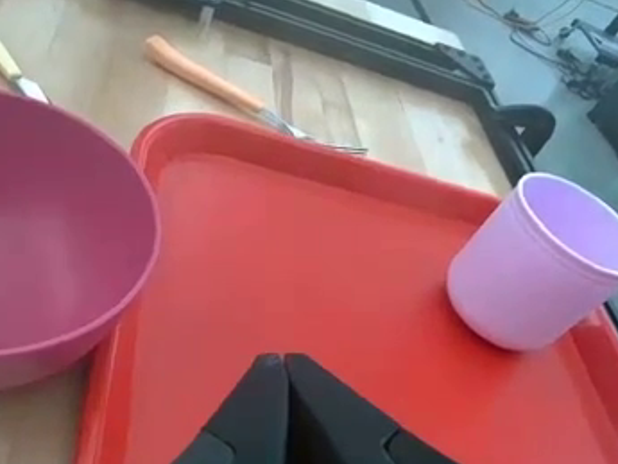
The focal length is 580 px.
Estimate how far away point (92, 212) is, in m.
0.287
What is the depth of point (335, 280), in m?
0.384
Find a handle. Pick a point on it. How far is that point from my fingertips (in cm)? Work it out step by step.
Where the fingertips would meet: pixel (295, 383), depth ≈ 10.9 cm
Handle: pixel (162, 54), depth ≈ 47.7 cm
Forward = object depth − fingertip depth = 47.7 − 10.9 = 36.8 cm
Right of the fingertips ≈ -7.4 cm
Down from the fingertips ≈ -20.7 cm
Total distance = √(forward² + right² + down²) = √(36.8² + (-7.4)² + (-20.7)²) = 42.9 cm
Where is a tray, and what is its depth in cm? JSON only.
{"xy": [314, 237], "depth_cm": 40.6}
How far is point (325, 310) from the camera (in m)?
0.363
